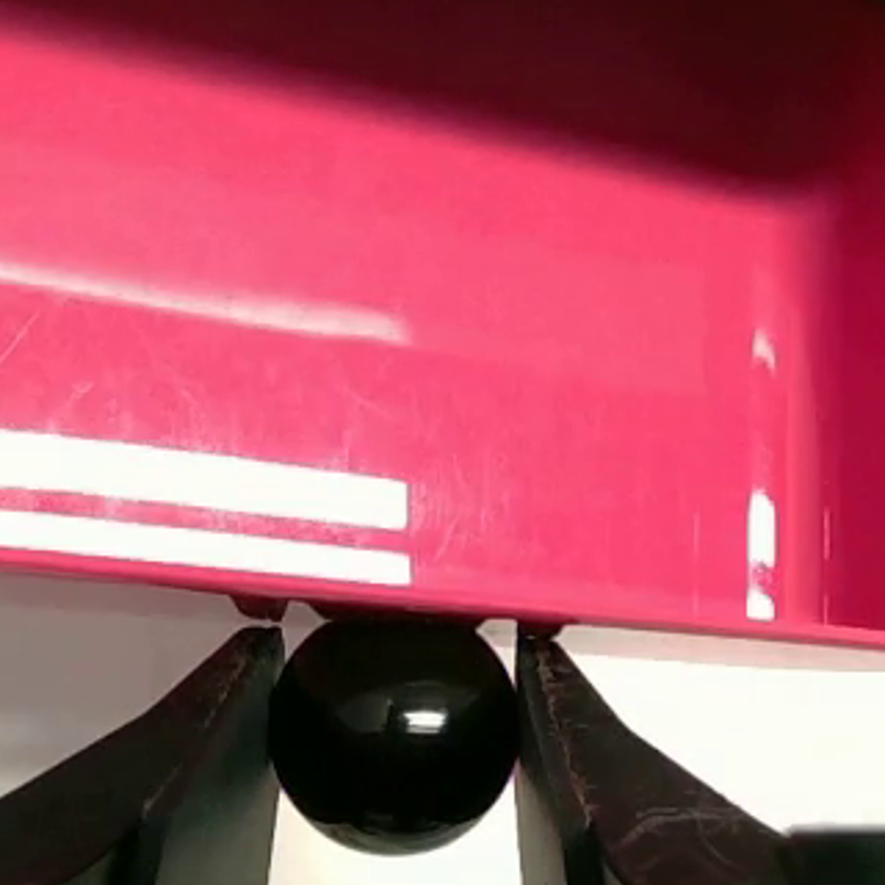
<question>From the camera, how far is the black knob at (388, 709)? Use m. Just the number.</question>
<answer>0.130</answer>
